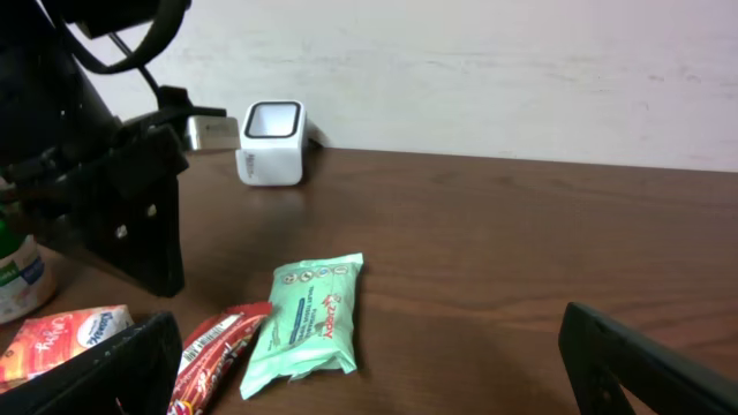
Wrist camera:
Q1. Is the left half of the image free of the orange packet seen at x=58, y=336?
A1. No

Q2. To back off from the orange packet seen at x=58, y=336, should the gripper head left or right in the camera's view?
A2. Right

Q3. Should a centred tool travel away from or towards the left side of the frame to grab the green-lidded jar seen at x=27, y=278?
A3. Towards

